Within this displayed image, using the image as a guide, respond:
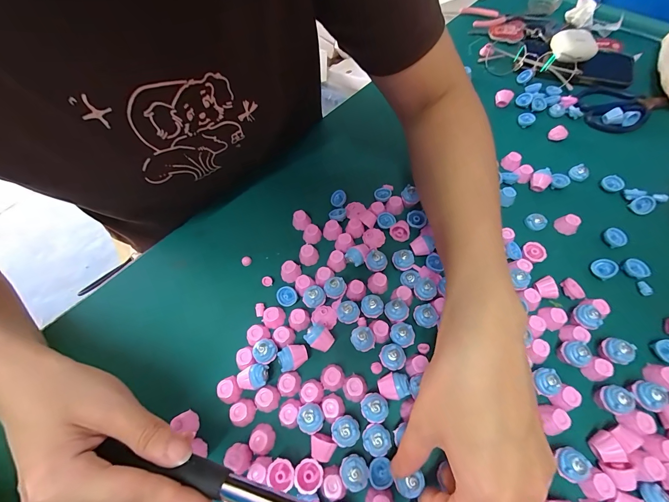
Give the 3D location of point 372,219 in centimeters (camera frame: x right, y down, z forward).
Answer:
(4.0, -3.3, 31.2)

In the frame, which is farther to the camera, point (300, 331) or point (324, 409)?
point (300, 331)

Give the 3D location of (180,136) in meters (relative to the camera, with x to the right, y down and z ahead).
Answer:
(-0.117, -0.087, 0.226)

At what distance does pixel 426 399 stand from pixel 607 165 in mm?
366

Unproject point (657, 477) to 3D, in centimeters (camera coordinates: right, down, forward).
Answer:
(22.2, 15.5, 20.4)

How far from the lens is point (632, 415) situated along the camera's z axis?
0.736 ft

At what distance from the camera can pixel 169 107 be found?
0.669 feet

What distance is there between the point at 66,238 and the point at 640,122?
1.55 m

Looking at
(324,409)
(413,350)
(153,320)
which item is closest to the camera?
(324,409)

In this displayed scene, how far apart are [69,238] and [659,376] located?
151.7cm

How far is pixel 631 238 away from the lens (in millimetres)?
293

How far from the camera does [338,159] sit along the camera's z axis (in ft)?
1.25

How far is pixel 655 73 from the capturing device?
1.343 ft

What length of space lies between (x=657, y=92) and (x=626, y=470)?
1.509 feet

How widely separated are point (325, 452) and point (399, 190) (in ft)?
0.86

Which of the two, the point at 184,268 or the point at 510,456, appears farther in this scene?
the point at 184,268

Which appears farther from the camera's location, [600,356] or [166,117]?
[600,356]

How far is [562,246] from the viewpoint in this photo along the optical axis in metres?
0.31

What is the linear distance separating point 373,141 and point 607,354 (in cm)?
31.1

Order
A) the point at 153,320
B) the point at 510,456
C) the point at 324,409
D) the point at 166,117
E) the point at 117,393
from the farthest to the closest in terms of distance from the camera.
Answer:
the point at 153,320, the point at 324,409, the point at 166,117, the point at 117,393, the point at 510,456

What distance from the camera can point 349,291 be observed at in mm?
281

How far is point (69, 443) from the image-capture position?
0.512 ft

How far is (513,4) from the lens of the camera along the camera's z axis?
22.12 inches
